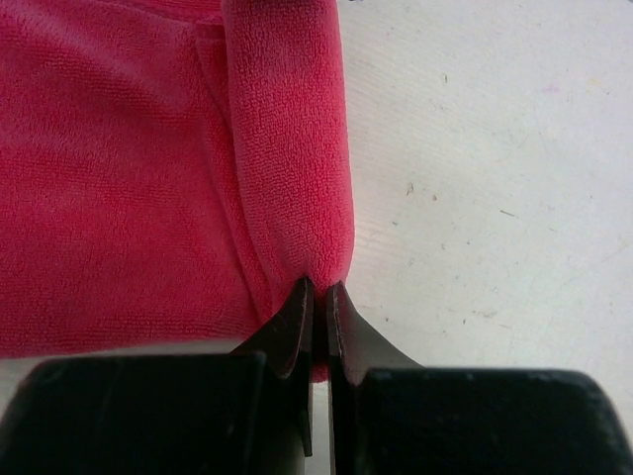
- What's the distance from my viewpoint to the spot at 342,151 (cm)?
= 15.1
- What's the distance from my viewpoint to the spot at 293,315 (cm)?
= 10.9
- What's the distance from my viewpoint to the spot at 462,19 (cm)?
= 21.7
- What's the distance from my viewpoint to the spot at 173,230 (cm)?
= 16.3
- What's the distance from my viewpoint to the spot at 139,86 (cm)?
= 15.6
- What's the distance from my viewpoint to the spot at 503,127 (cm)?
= 22.4
